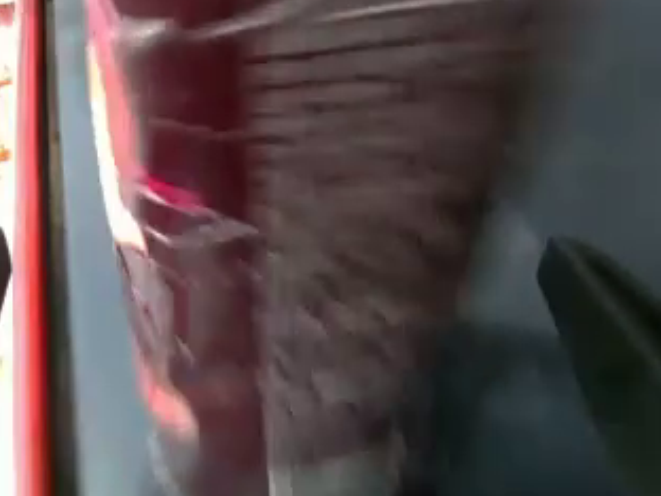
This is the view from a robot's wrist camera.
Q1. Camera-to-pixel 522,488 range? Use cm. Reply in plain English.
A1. That's 17.4 cm.

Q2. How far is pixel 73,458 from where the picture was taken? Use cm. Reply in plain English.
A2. Approximately 17.5 cm.

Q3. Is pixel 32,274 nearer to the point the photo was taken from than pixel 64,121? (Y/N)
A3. Y

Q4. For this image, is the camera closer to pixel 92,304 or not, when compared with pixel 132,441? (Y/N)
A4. N

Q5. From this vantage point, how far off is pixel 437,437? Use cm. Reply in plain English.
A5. I'd estimate 18.2 cm.

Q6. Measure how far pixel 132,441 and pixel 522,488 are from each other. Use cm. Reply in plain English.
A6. Best guess: 9.9 cm.

